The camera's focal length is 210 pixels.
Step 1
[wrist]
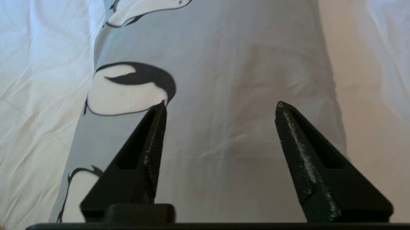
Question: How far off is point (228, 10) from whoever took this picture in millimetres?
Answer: Depth: 208mm.

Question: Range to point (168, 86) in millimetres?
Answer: Roughly 185mm.

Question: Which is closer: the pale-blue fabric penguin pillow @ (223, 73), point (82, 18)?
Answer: The pale-blue fabric penguin pillow @ (223, 73) sits closer.

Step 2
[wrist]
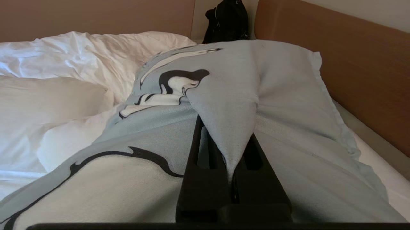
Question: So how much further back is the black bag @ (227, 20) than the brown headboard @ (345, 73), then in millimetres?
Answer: Close to 734mm.

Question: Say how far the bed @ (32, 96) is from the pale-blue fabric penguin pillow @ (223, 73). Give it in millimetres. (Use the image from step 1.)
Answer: 355mm or so.

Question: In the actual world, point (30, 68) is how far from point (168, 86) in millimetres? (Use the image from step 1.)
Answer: roughly 339mm

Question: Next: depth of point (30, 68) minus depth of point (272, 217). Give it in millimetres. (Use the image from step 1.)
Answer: I'd say 218mm.

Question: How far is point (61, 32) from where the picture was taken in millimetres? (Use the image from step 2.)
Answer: About 1811mm from the camera.

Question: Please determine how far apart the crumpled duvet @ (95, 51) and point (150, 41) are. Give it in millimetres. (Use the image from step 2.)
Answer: That's roughly 441mm.

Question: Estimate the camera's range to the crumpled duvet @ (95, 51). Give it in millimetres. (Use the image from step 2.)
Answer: Roughly 1022mm.

